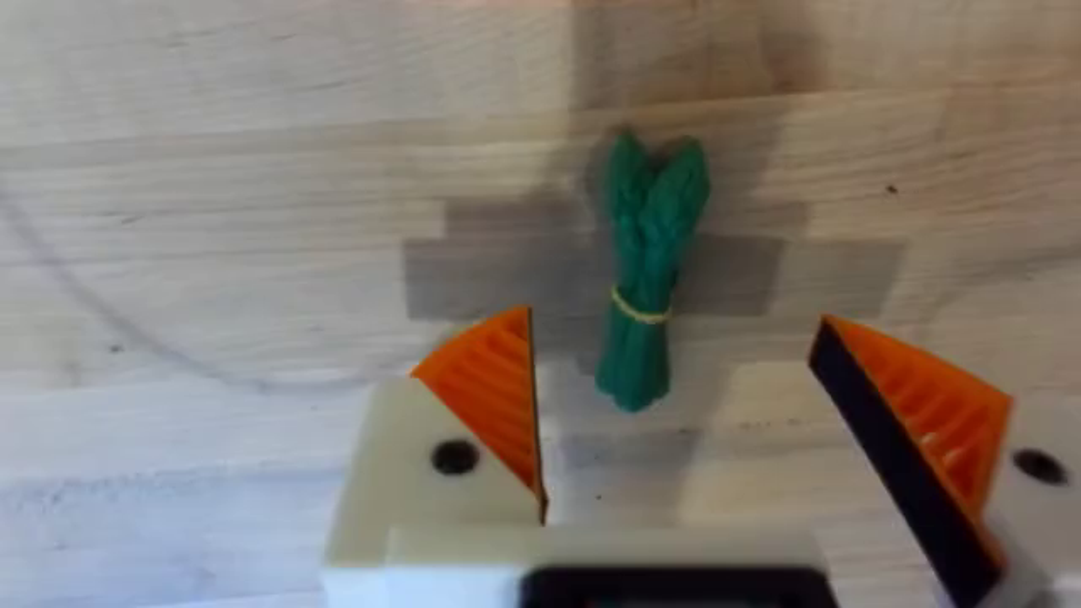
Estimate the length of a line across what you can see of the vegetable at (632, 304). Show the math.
True size ≈ 8.8 cm
Edge pixels: (613, 400), (662, 156)
Size in the image = √((662 − 613)² + (400 − 156)²) = 249 px
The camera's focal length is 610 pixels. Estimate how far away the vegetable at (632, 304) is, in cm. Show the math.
Distance from the camera = focal length × true size / size in the image = 610 × 8.8 / 249 = 21.6 cm
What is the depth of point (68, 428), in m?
0.25
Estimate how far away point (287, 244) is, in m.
0.21
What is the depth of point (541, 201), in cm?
20.7
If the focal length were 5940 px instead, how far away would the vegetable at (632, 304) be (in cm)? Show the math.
Distance from the camera = focal length × true size / size in the image = 5940 × 8.8 / 249 = 209.9 cm
